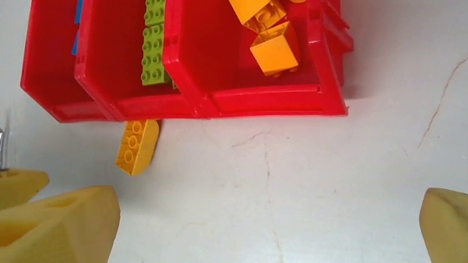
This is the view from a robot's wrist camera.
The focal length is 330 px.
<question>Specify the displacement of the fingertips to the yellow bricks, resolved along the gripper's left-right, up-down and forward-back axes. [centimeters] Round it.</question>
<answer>left 0, then up 1, then forward 20</answer>
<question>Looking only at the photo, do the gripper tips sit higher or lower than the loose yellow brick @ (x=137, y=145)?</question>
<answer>lower</answer>
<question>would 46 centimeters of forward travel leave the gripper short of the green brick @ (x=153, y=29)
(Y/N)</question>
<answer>N</answer>
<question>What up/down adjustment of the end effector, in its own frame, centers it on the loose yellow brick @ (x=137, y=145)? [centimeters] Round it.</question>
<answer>down 14</answer>
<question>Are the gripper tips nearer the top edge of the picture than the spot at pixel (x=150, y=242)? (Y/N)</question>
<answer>Y</answer>
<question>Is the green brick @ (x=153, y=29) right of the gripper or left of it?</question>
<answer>left</answer>
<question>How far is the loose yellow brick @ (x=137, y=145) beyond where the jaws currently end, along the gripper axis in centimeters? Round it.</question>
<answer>20</answer>
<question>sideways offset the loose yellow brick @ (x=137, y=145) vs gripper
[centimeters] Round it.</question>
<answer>left 14</answer>
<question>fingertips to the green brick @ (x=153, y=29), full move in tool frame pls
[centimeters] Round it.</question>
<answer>left 12, then down 3, then forward 26</answer>
